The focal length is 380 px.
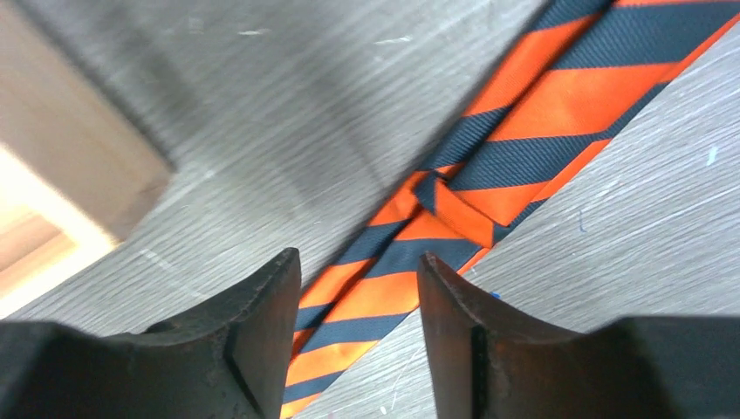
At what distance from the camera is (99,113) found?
0.127m

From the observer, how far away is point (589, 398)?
42 millimetres

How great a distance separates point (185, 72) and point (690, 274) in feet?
0.865

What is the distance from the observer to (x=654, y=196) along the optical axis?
175 millimetres

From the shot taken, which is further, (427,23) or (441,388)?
(427,23)

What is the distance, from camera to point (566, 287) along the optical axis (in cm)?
20.3

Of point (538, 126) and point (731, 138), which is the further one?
point (731, 138)

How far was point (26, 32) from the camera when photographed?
11.5 centimetres

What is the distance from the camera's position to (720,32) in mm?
129

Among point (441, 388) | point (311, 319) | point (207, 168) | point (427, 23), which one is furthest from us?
point (311, 319)

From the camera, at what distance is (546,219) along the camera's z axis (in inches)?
6.96

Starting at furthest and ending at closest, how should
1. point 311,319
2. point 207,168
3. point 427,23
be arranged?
point 311,319 > point 207,168 > point 427,23

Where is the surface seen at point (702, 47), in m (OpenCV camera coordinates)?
(0.117, -0.058, 0.130)

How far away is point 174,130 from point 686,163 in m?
0.217

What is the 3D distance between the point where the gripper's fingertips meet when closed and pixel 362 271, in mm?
28

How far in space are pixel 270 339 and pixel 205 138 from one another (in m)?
0.084

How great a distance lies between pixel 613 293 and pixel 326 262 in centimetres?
16.0

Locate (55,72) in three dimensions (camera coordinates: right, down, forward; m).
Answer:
(-0.098, -0.045, 0.118)

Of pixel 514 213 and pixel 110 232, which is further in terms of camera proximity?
pixel 514 213

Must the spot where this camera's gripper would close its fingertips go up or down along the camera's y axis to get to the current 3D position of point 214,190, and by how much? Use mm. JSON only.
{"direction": "up", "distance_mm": 28}

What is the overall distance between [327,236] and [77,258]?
9.2 cm

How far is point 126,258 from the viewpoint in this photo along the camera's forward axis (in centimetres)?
17.1

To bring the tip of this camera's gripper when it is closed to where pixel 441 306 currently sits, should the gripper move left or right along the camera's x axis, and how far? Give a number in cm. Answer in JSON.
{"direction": "right", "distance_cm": 2.3}

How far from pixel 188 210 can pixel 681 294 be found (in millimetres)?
263

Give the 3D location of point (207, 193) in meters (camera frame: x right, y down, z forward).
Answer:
(-0.066, -0.009, 0.156)

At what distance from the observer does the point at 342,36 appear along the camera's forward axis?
12.9 centimetres

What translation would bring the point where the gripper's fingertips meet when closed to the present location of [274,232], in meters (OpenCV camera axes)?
(-0.038, -0.010, 0.019)
